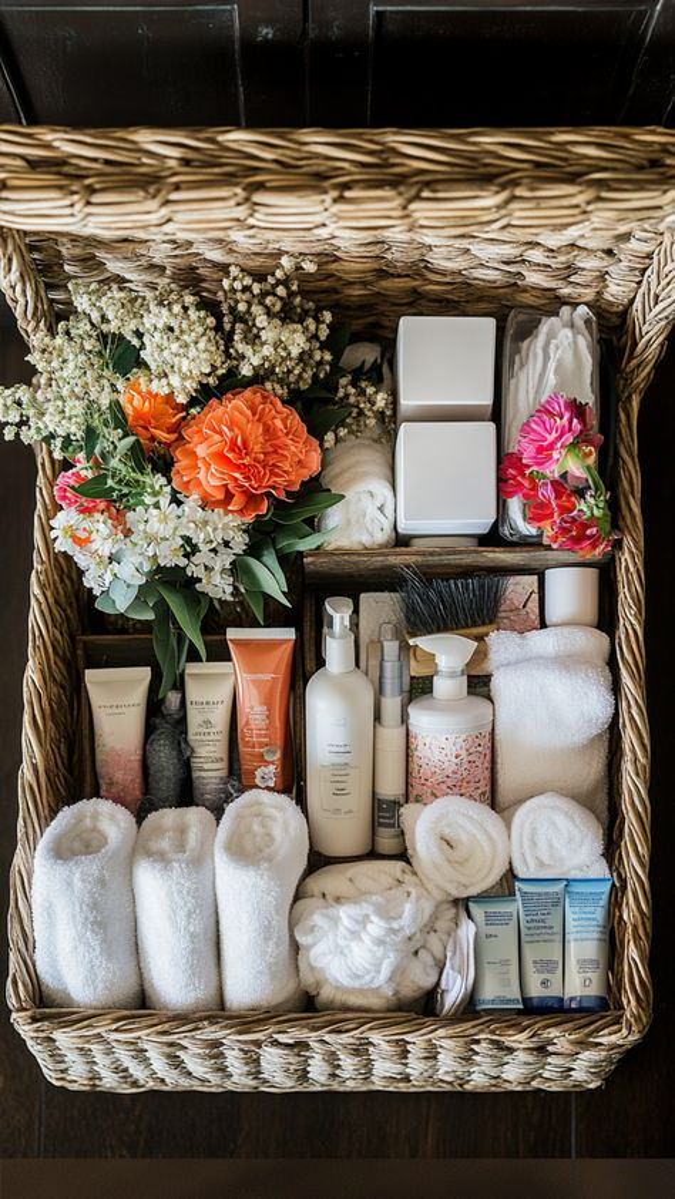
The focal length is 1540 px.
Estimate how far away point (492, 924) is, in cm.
107.8
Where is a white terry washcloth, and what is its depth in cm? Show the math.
Location: (258, 902)
Opposite edges: (258, 1010), (261, 791)
Span in the image = √((261 - 258)² + (1010 - 791)²) = 219 px
Real span ≈ 15.0 cm
Depth = focal length · real span / span in the image = 1540 · 15.0 / 219 = 105.5 cm
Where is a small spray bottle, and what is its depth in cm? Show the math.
Location: (390, 746)
Opposite edges: (388, 852), (390, 624)
Span in the image = √((390 - 388)² + (852 - 624)²) = 228 px
Real span ≈ 16.5 cm
Depth = focal length · real span / span in the image = 1540 · 16.5 / 228 = 111.4 cm
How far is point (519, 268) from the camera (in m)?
1.058
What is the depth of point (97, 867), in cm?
104.2
